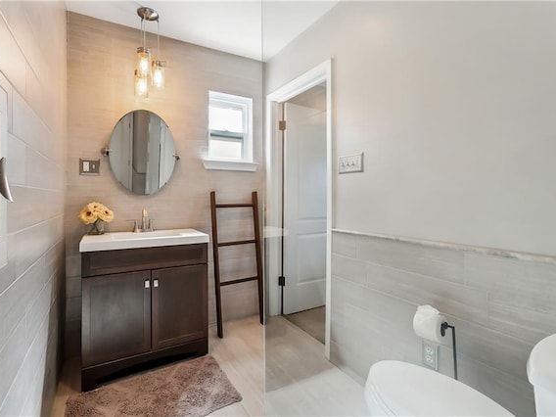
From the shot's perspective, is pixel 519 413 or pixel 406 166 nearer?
pixel 519 413

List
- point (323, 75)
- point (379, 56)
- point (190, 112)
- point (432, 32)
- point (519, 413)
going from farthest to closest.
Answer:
point (190, 112) > point (323, 75) > point (379, 56) > point (432, 32) > point (519, 413)

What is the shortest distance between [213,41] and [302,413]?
9.00 feet

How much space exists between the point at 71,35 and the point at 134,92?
51 cm

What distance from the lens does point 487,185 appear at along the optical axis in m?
1.16

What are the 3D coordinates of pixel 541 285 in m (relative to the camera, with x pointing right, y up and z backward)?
(0.92, -0.27, -1.01)

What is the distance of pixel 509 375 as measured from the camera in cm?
109

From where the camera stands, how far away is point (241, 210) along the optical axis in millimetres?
2593

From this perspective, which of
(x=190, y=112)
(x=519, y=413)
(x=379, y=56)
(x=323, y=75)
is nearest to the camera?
(x=519, y=413)

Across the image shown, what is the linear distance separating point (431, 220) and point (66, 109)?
92.8 inches

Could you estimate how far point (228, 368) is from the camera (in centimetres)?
180

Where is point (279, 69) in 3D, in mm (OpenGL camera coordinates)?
(6, 1137, -2276)

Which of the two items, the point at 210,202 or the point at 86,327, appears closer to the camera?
the point at 86,327

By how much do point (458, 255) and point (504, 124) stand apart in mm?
554

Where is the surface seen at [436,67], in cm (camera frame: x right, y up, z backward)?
(74, 66, -133)

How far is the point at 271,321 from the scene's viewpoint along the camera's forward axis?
7.60 ft

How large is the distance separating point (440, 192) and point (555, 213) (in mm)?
392

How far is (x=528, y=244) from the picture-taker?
105 cm

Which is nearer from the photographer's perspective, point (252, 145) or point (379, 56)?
point (379, 56)

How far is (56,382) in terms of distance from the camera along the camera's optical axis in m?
1.53

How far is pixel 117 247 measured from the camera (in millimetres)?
1643

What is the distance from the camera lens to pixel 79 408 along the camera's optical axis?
1.39m

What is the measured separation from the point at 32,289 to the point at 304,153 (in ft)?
6.37
